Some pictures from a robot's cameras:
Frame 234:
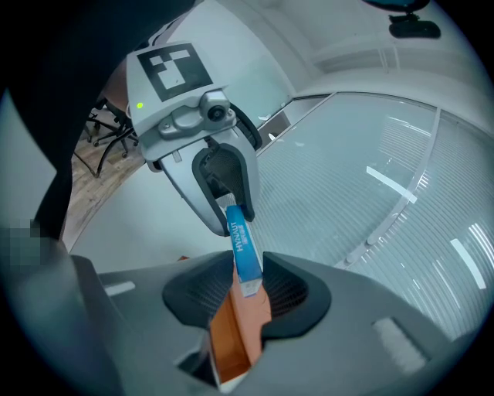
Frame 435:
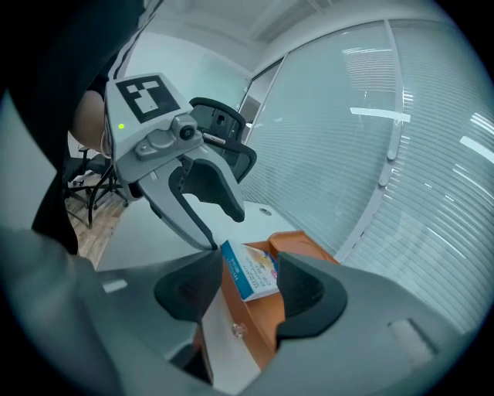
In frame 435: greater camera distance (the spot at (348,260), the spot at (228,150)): the spot at (228,150)
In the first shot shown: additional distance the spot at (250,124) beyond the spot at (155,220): 185 mm
